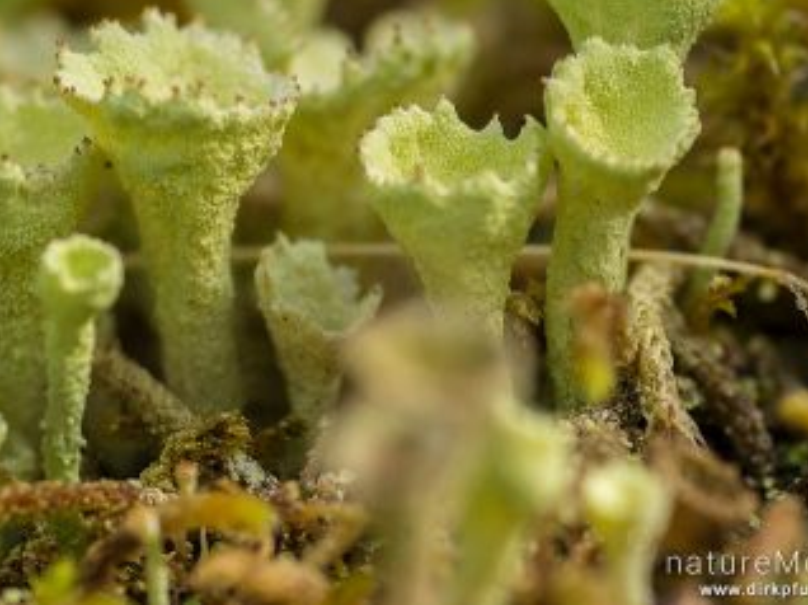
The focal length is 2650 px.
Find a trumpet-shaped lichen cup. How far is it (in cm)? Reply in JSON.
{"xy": [184, 174], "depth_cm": 8.5}
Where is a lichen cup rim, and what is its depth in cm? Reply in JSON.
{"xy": [621, 110], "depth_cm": 8.2}
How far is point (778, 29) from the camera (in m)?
0.097
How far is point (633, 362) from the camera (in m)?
0.086
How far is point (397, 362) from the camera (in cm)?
6.8
